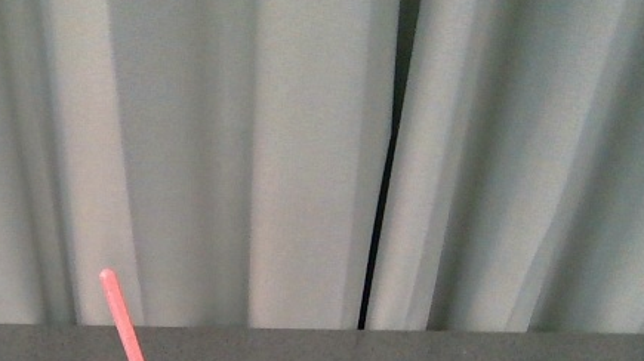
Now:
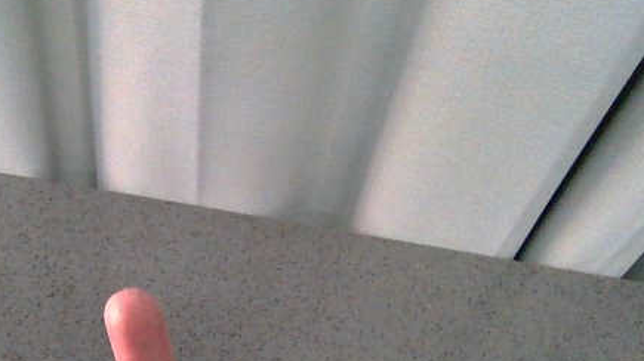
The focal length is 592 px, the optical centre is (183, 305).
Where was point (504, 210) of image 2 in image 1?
[332, 298]
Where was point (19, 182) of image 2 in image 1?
[26, 327]
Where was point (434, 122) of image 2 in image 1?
[274, 252]
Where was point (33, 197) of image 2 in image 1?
[35, 336]
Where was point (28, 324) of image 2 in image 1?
out of view
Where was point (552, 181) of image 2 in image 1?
[354, 276]
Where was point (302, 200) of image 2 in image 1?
[213, 314]
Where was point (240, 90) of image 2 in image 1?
[160, 250]
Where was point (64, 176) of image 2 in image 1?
[54, 322]
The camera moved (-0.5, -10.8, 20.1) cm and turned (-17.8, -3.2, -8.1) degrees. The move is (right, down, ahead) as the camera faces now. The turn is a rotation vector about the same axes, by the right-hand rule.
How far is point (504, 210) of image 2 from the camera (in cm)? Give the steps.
Match in image 1: (332, 298)
Lens distortion: small
Without the rotation = (332, 298) rotated by (17.8, 3.2, 8.1) degrees = (389, 132)
Shift in x = 389 − 504 = -115 px
Pixels from centre = 389 − 183 = 206 px
Depth = (focal length × move right − pixels from centre × move ahead) ÷ shift = (592 × (-0.5) − 206 × 20.1) ÷ (-115) = (-296 − 4140.6) ÷ (-115) = -4436.6 ÷ (-115) = 38.6 cm
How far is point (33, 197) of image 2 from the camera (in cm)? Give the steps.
Match in image 1: (35, 336)
Lens distortion: small
Without the rotation = (35, 336) rotated by (17.8, 3.2, 8.1) degrees = (75, 130)
Shift in y = 130 − 197 = -67 px
Pixels from centre = 130 − 305 = -175 px
Depth = (focal length × move down − pixels from centre × move ahead) ÷ shift = (592 × (-10.8) − (-175) × 20.1) ÷ (-67) = (-6393.6 − (-3517.5)) ÷ (-67) = -2876.1 ÷ (-67) = 42.9 cm
